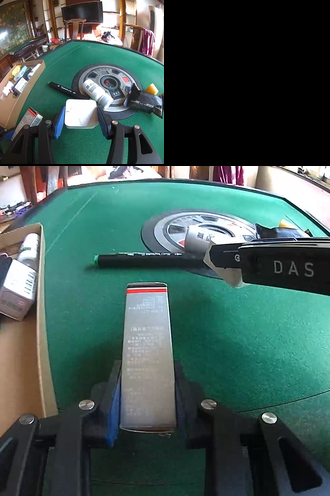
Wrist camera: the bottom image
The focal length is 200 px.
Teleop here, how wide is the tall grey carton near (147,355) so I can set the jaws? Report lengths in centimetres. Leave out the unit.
3
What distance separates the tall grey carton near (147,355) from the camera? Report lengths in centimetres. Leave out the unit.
10
